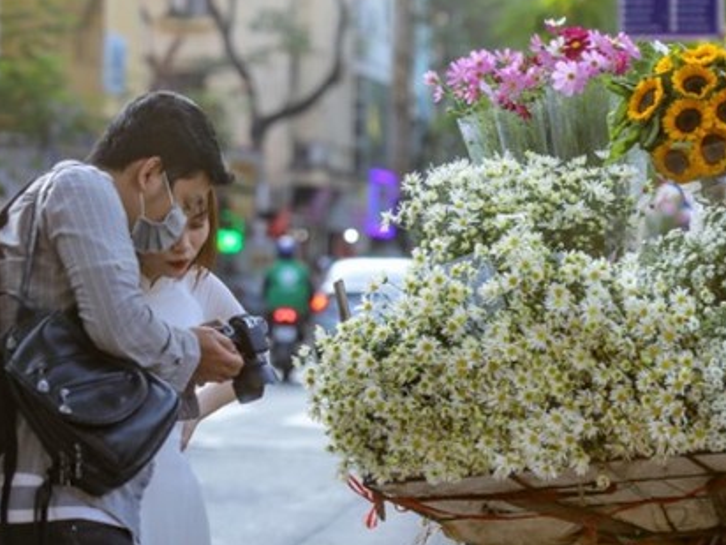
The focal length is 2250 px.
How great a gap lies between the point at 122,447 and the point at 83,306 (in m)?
0.26

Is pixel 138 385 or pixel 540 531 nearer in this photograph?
pixel 138 385

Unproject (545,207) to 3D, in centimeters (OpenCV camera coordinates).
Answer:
(39, -14, 481)

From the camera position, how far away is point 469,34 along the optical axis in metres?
75.7

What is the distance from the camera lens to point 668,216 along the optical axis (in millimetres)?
8589

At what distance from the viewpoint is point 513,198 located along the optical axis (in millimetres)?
4828

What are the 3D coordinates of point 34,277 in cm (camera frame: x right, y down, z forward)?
(-59, 1, 405)

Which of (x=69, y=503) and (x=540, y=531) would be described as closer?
(x=69, y=503)

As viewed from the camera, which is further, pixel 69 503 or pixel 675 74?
pixel 675 74

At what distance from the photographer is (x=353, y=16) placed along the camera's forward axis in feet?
207

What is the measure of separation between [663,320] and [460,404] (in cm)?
45

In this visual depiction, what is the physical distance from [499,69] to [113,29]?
4140 centimetres

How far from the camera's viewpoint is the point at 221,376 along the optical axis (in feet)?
14.2

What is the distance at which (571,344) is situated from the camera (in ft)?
15.0

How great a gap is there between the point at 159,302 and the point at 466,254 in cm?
70

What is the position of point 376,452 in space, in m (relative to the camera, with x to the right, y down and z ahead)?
(0.03, 0.38, 4.72)

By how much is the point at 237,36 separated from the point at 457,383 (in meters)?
56.8

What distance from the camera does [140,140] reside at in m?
4.26

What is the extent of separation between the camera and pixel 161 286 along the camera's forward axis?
461 cm

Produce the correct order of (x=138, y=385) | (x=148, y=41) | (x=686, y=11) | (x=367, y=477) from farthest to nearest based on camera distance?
(x=148, y=41), (x=686, y=11), (x=367, y=477), (x=138, y=385)

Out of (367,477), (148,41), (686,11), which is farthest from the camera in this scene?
(148,41)

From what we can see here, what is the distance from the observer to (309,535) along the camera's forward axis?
1296 cm

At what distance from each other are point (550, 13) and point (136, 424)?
20.8m
